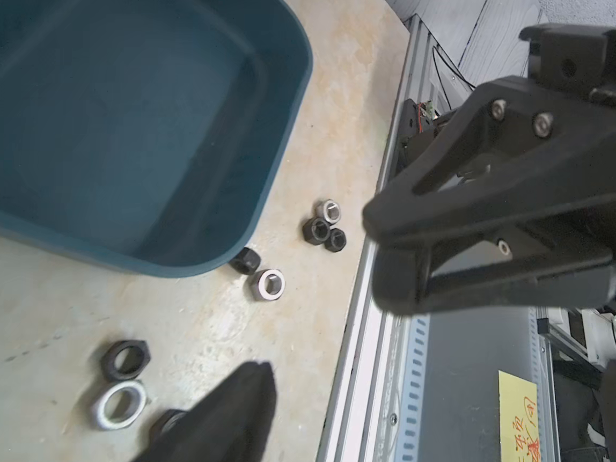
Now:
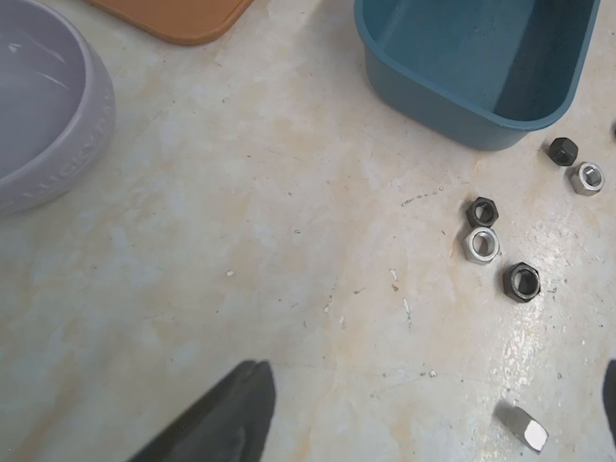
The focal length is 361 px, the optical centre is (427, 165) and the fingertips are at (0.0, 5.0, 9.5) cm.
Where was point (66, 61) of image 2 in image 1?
out of view
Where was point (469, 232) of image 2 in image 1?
[101, 392]
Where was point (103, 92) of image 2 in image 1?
out of view
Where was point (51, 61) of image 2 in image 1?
out of view
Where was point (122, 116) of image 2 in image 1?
out of view
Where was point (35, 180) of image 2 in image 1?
out of view
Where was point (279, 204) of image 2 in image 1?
out of view
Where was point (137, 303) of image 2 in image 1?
out of view
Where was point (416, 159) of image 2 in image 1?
[11, 298]
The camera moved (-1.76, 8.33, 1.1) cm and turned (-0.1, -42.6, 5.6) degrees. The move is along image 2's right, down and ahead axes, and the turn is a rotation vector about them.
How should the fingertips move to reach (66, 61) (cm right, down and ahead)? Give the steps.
In image 1: out of view, so can't triangulate
Estimated depth ~ 20.5 cm
Right of the camera ~ -20.6 cm
Down from the camera ~ -5.6 cm
From the fingertips = (right, down, depth) - fingertips = (-20.6, -5.6, 20.5) - (0.0, 5.0, 9.5) = (-20.6, -10.6, 11.0) cm
Between the fingers? no
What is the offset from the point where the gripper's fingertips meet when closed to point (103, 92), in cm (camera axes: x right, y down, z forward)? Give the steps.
In image 1: out of view, so can't triangulate
Estimated depth ~ 19.7 cm
Right of the camera ~ -17.8 cm
Down from the camera ~ -3.8 cm
From the fingertips = (right, down, depth) - fingertips = (-17.8, -3.8, 19.7) - (0.0, 5.0, 9.5) = (-17.8, -8.8, 10.2) cm
Between the fingers? no
